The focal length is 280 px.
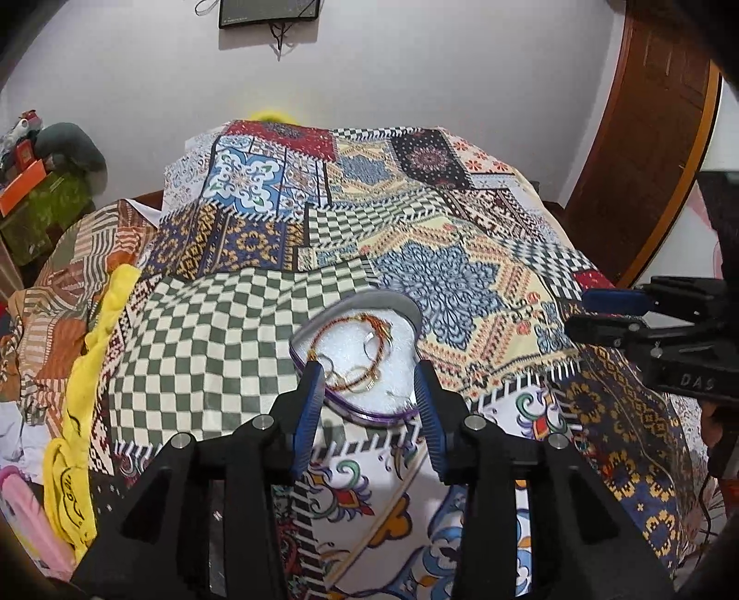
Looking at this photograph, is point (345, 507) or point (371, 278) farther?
point (371, 278)

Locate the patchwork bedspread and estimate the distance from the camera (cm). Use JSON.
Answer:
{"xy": [444, 277], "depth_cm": 27.4}

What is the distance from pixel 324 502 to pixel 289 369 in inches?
4.12

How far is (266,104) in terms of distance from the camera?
0.971 m

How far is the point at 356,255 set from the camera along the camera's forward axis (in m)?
0.318

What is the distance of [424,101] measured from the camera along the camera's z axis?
1.130 metres

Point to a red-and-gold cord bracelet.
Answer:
(356,333)

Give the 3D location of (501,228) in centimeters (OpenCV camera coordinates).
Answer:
(19.9, -10.5, 39.2)

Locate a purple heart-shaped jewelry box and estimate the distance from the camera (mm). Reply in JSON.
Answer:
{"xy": [370, 418], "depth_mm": 166}

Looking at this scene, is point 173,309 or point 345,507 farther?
point 173,309

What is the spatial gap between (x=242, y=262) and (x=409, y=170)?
44.1 cm

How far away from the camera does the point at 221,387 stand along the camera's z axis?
18.5 cm

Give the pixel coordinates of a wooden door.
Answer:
[647,139]

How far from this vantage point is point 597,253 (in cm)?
143.7

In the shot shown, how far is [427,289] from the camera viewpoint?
263mm

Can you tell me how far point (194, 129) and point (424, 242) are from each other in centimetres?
126.5

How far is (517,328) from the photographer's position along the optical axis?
0.216m

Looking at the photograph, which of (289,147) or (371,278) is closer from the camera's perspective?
(371,278)

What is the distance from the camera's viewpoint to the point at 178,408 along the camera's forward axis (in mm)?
168

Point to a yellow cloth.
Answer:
[79,416]

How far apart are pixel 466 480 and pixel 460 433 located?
1.5 centimetres

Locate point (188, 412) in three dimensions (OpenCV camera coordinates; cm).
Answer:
(-13.6, 8.6, 16.8)
